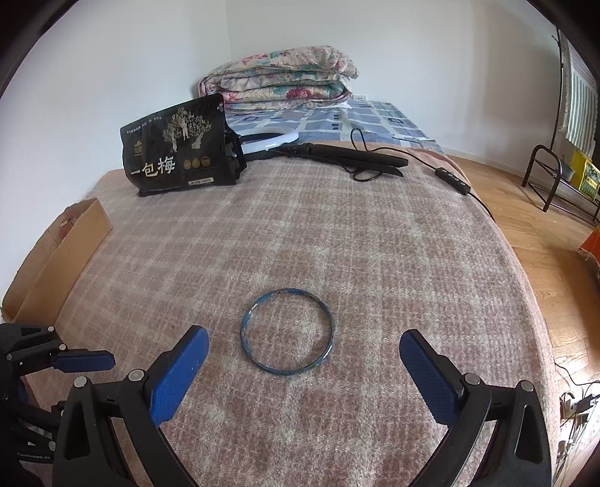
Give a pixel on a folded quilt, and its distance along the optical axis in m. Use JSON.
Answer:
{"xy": [281, 75], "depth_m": 0.783}

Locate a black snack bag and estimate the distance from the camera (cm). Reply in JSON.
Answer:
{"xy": [180, 153], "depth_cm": 31.1}

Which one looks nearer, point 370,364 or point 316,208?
point 370,364

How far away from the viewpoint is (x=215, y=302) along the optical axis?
0.605 ft

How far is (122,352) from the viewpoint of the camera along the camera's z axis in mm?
150

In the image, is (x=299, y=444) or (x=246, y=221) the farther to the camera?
(x=246, y=221)

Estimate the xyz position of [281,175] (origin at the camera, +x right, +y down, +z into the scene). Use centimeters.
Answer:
(-3.2, -13.4, 34.5)

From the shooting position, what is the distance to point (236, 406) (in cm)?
12.6

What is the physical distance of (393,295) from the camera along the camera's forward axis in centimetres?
17.7

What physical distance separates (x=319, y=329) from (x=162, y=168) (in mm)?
366

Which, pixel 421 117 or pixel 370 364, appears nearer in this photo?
pixel 370 364

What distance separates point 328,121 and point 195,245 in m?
0.666

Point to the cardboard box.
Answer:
(56,254)

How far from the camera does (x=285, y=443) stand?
10.8 cm

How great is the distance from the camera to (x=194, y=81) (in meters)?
0.811

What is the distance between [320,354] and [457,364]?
104 millimetres

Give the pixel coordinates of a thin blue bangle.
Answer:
(287, 331)

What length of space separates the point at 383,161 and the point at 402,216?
0.127 meters

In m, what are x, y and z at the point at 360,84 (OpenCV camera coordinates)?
(0.362, -1.098, 1.093)

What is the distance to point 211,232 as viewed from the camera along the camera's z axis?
0.254 meters

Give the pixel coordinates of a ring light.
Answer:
[268, 140]

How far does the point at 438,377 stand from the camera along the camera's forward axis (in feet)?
0.220
